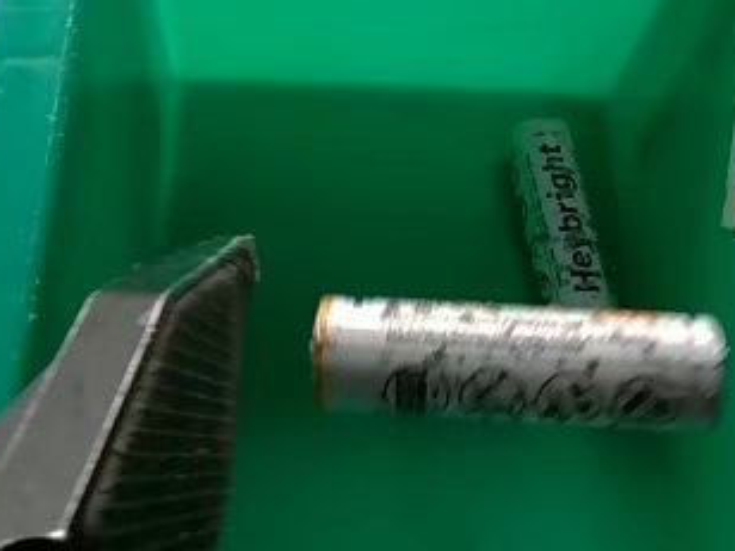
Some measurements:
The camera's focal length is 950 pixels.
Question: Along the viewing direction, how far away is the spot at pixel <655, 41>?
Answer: 19.2 cm

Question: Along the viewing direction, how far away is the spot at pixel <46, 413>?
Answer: 6.5 cm

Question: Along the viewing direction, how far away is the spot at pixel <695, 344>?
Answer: 11.9 cm

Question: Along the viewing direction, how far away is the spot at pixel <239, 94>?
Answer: 20.4 cm

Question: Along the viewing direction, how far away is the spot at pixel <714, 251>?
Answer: 16.8 cm

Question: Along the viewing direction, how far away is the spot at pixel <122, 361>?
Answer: 6.9 cm

